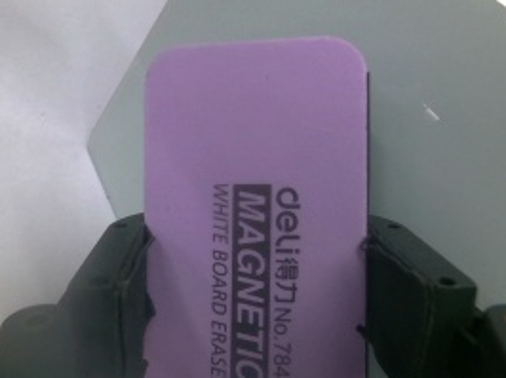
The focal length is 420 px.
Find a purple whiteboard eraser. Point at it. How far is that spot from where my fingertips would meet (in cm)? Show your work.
Where the fingertips would meet: pixel (247, 244), depth ≈ 11.2 cm
Purple whiteboard eraser: pixel (255, 107), depth ≈ 8.3 cm
Ahead = object depth − fingertip depth = 8.3 − 11.2 = -2.9 cm
Right of the fingertips ≈ 0.0 cm
Down from the fingertips ≈ -2.9 cm
Total distance = √(ahead² + right² + down²) = √((-2.9)² + 0.0² + (-2.9)²) = 4.1 cm
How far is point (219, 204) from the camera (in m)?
0.082
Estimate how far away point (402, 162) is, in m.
0.106
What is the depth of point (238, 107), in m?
0.084
